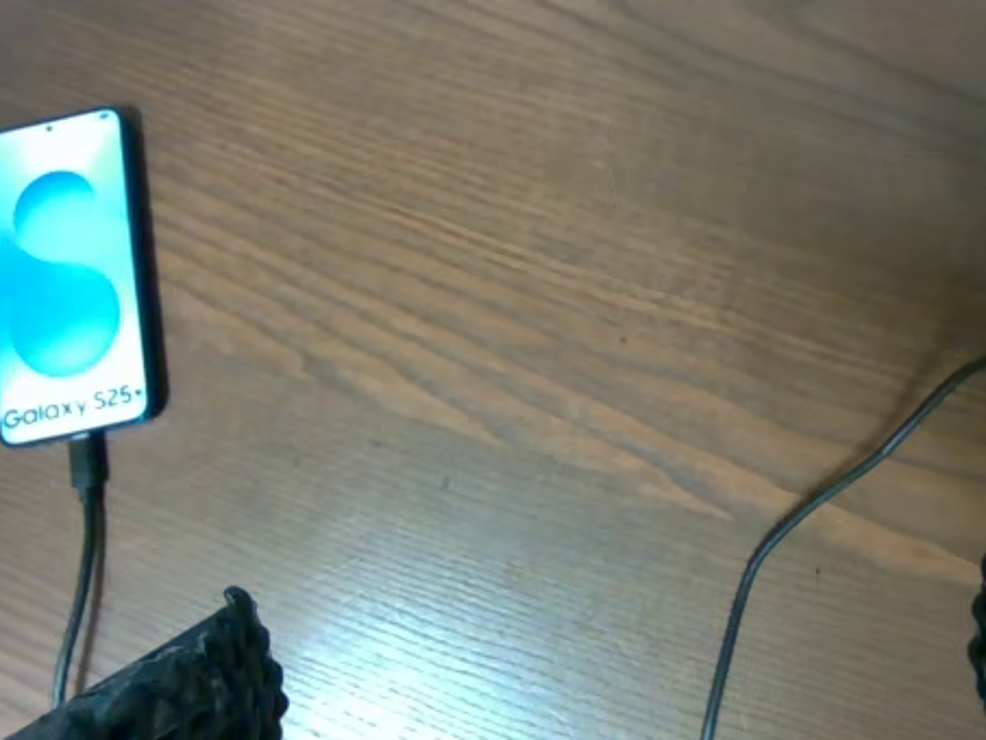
1. fingertips to the phone, forward component along the approach axis only?
roughly 25.6 cm
2. Estimate the left/right move needed to align the gripper with the phone.
25.4 cm to the left
